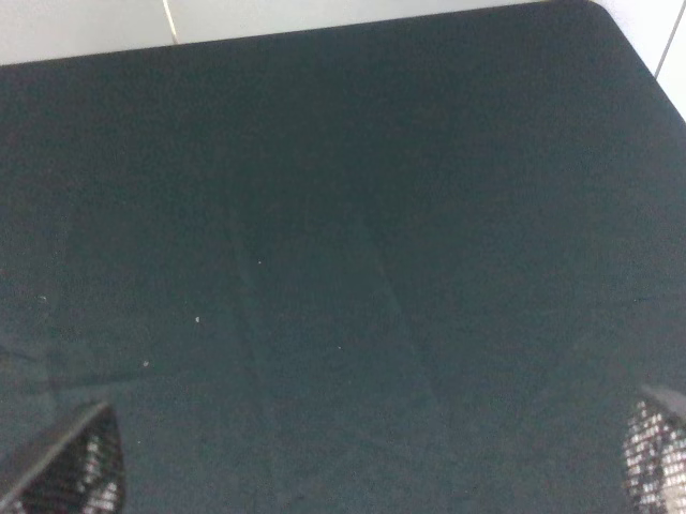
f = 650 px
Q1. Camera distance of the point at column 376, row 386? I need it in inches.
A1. 15.9 in.

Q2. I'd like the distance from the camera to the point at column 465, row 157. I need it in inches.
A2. 20.9 in.

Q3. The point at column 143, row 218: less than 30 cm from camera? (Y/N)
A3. N.

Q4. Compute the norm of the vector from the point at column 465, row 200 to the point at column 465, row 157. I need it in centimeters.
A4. 4.9 cm.

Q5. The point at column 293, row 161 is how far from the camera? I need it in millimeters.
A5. 532 mm.

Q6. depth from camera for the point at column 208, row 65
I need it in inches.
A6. 24.3 in.

